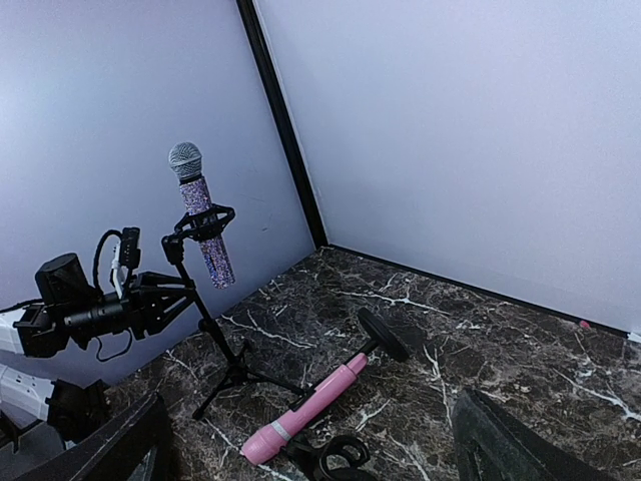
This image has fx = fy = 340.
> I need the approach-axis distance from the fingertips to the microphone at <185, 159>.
15.6 inches.
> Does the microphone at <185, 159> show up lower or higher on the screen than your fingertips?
Higher.
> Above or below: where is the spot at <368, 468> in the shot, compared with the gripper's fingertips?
Below.
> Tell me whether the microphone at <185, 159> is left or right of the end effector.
Left.
